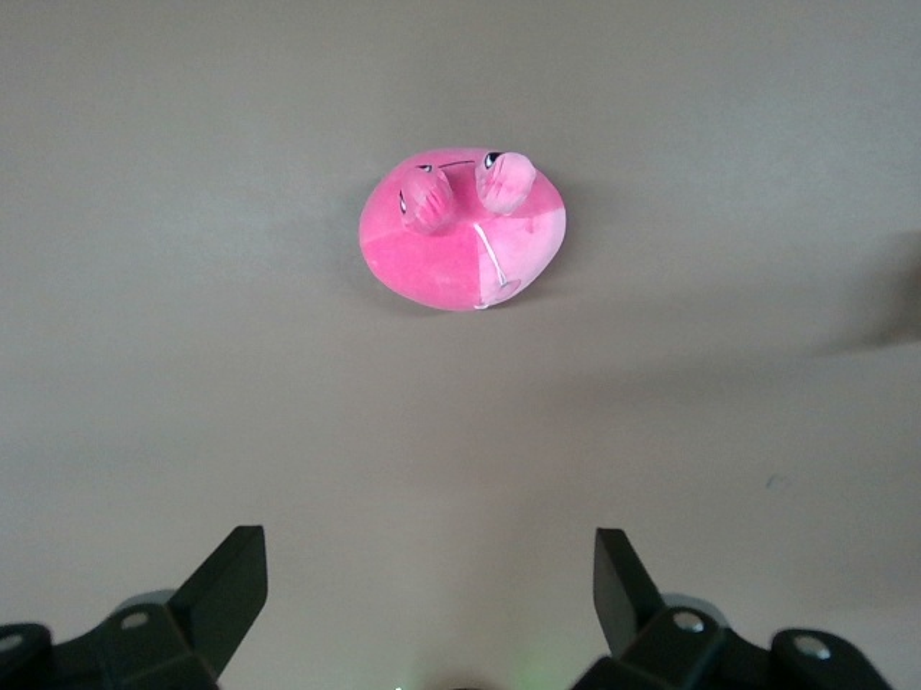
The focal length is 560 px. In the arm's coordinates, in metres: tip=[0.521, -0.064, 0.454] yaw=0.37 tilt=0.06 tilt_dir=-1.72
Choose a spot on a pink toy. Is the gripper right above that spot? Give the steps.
Pink toy: pixel (461, 237)
Spot straight below the gripper: (467, 351)
Error right in the image: about 0.000 m
Error up in the image: about 0.114 m
Image right, in the arm's axes = (cos(yaw), sin(yaw)) = (cos(0.37), sin(0.37)) = (0.932, 0.362)
Image up, in the arm's axes = (-sin(yaw), cos(yaw)) = (-0.362, 0.932)
Move = error right * image right + error up * image up = 0.000 * (0.932, 0.362) + 0.114 * (-0.362, 0.932) = (-0.041, 0.106) m
New position = tip + move = (0.521, -0.064) + (-0.041, 0.106) = (0.480, 0.042) m
Distance to move = sqrt((-0.041)^2 + 0.106^2) = 0.114 m
Lined up (within 0.02 m)? 0.114 >= 0.02, so no
